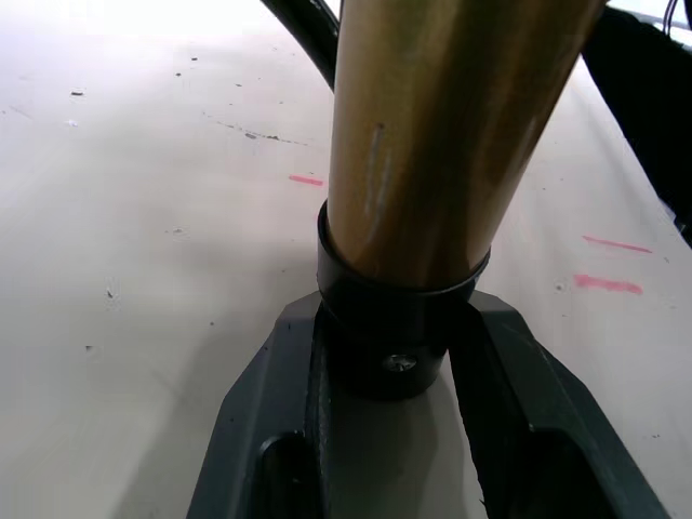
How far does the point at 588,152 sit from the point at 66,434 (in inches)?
8.37

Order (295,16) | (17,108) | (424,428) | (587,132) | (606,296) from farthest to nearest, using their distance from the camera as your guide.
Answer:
1. (587,132)
2. (17,108)
3. (606,296)
4. (424,428)
5. (295,16)

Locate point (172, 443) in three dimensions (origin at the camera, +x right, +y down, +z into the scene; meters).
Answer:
(-0.035, 0.037, 0.084)

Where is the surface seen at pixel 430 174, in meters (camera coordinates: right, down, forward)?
(0.011, -0.011, 0.056)

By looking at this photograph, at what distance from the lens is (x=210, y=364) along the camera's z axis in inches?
3.77

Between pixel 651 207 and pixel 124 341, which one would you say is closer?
pixel 124 341

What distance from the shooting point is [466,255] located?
0.066m

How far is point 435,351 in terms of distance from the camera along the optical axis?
8.3cm

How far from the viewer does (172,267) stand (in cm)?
11.4

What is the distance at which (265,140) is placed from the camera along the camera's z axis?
16.5 cm

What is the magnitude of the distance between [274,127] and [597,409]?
150mm

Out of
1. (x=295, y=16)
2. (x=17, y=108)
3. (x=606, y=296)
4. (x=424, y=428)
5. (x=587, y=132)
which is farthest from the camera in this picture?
(x=587, y=132)

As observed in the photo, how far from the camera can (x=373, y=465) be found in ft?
0.284

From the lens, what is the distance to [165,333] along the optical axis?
0.100 meters

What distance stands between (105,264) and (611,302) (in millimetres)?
145

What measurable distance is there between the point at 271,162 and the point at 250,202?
0.083 feet

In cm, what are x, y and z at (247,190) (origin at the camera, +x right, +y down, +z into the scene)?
(-3.3, -2.3, 14.1)

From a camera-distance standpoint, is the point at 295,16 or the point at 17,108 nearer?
the point at 295,16

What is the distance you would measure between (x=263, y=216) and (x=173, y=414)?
0.211ft

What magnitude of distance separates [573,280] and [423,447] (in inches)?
2.96

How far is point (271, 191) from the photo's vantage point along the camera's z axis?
14.2 cm

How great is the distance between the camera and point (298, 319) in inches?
2.98

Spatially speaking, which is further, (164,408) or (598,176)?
(598,176)
